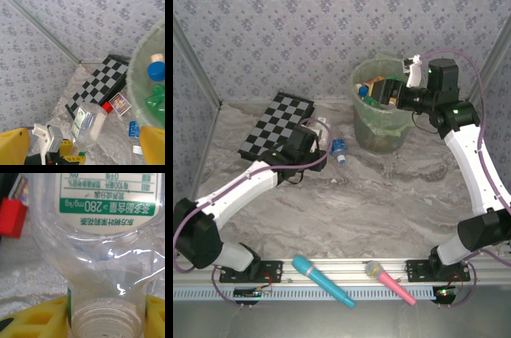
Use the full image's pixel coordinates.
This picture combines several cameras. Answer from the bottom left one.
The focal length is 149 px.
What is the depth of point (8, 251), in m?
0.255
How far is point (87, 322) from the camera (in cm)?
6.8
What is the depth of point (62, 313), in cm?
6.7
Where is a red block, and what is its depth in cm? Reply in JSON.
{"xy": [10, 217], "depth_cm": 24.0}
